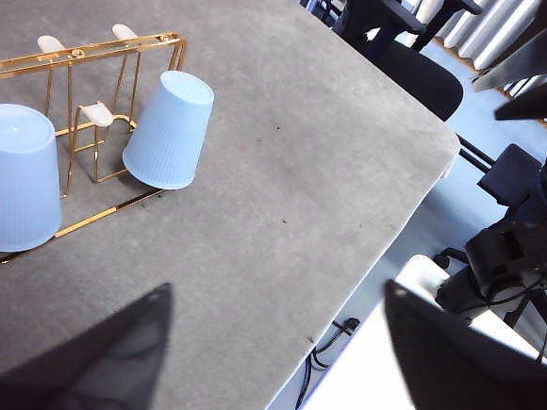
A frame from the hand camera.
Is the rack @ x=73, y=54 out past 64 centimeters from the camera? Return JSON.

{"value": false}

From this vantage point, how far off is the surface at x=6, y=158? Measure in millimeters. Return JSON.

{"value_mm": 320}

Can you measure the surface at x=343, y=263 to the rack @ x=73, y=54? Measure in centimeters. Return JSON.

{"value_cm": 38.9}

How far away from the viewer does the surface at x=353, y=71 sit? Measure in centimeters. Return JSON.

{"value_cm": 88.5}

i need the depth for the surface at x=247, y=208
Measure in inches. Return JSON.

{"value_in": 22.1}

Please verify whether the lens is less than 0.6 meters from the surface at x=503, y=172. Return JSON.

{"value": false}

